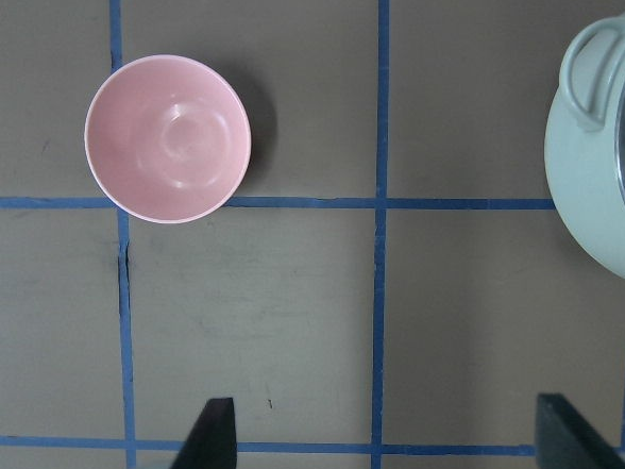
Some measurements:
Q1. Report the horizontal and vertical correction that brings the gripper in line with the pot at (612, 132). Roughly is fine.
A1. Right by 6 inches, up by 4 inches.

Q2. How far forward is the pot, measured from the fingertips along where the gripper points? Roughly is fine.
A2. 6 inches.

